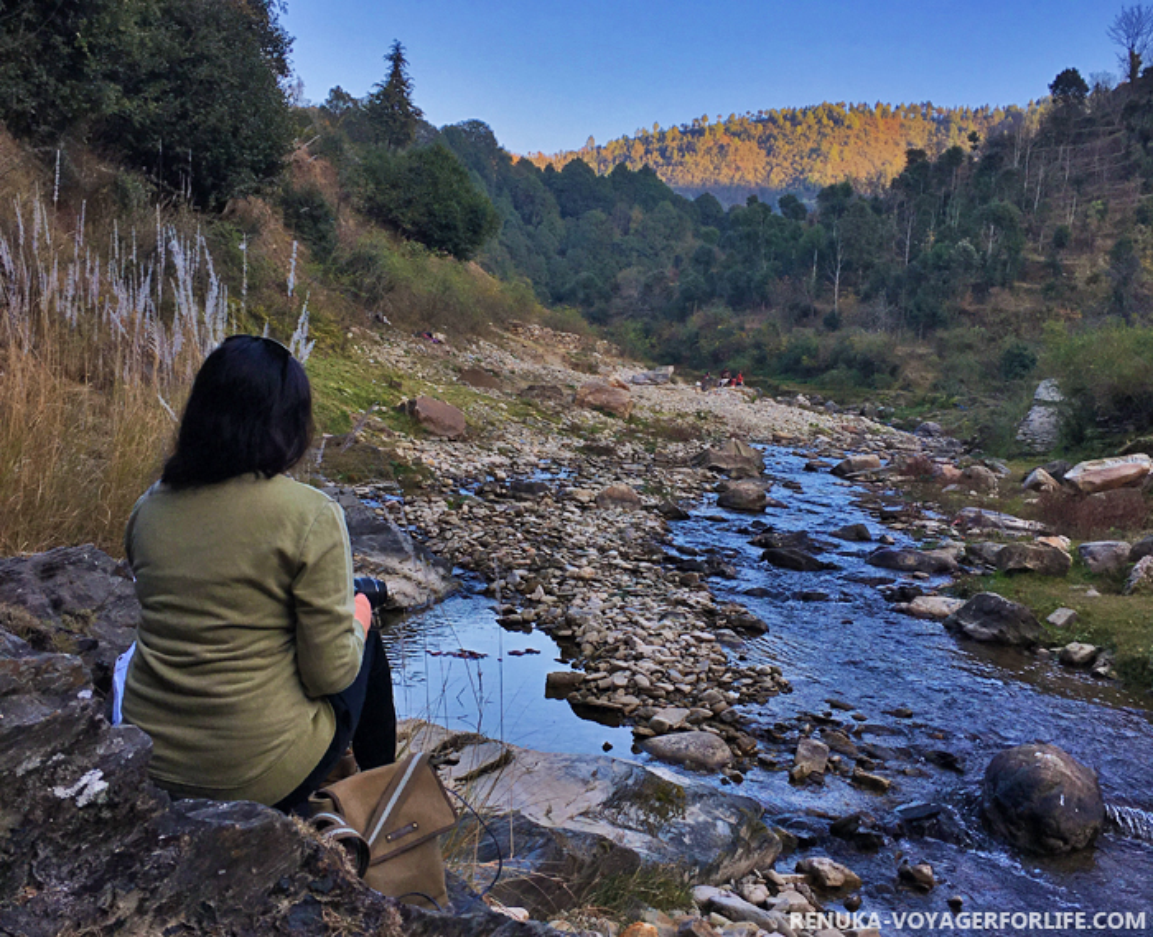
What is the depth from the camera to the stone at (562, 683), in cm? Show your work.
Edges: (545, 681), (583, 681)
Physical size parallel to the image plane ≈ 23.5 cm
Size in pixels = 583 - 545 = 38 px
Focal length ≈ 790 px
Depth = focal length · physical size / size in pixels = 790 · 23.5 / 38 = 488.6 cm
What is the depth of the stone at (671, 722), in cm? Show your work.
Edges: (649, 727), (688, 709)
Physical size parallel to the image plane ≈ 24.7 cm
Size in pixels = √((688 - 649)² + (727 - 709)²) = 43 px
Depth = focal length · physical size / size in pixels = 790 · 24.7 / 43 = 453.8 cm
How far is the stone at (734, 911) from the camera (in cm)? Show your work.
Edges: (692, 894), (776, 920)
Physical size parallel to the image plane ≈ 30.5 cm
Size in pixels = √((776 - 692)² + (920 - 894)²) = 88 px
Depth = focal length · physical size / size in pixels = 790 · 30.5 / 88 = 273.8 cm
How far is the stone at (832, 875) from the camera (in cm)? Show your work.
Edges: (800, 860), (856, 888)
Physical size parallel to the image plane ≈ 25.9 cm
Size in pixels = √((856 - 800)² + (888 - 860)²) = 63 px
Depth = focal length · physical size / size in pixels = 790 · 25.9 / 63 = 324.8 cm
